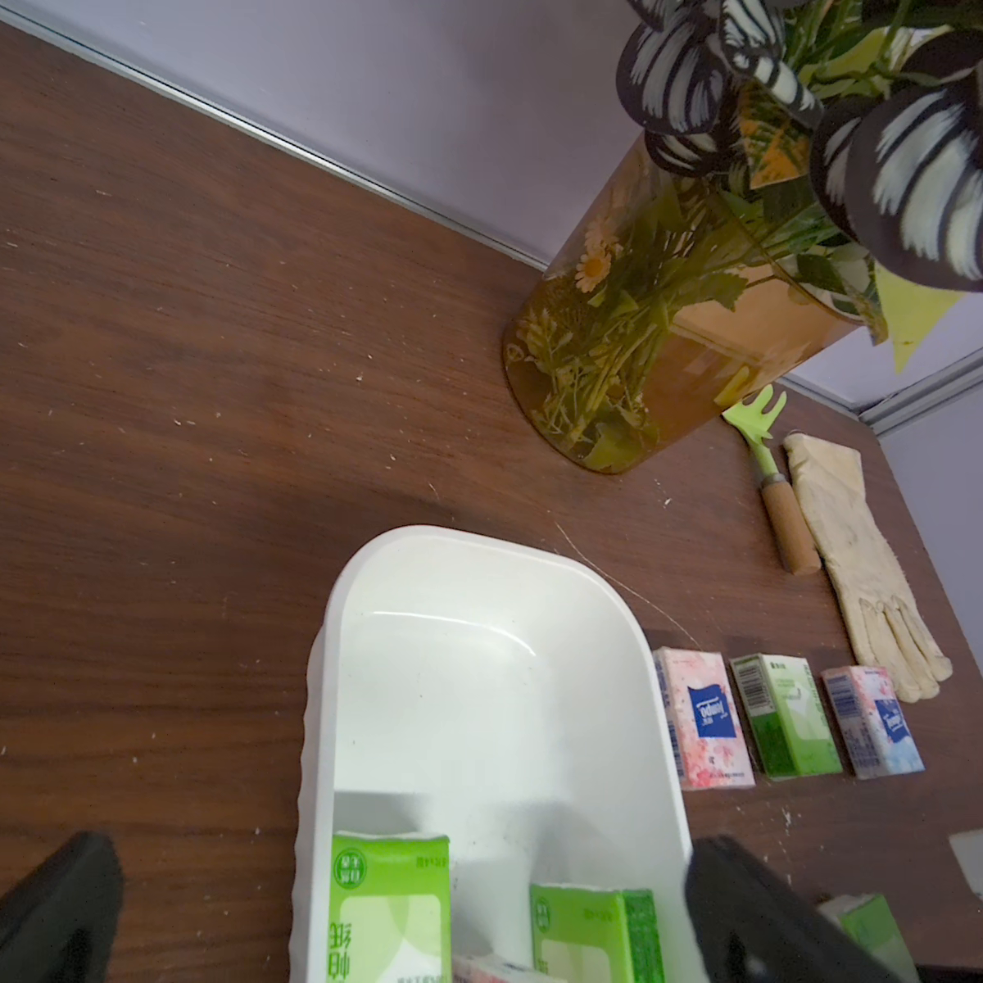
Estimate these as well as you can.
- TCP lateral offset to the white storage box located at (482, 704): 0.035 m right.
- TCP to the pink packet located at (695, 687) along tool axis: 0.196 m.
- fingertip-to-pink packet located at (695, 687) lateral offset: 0.169 m right.
- the white storage box depth estimate: 0.287 m.
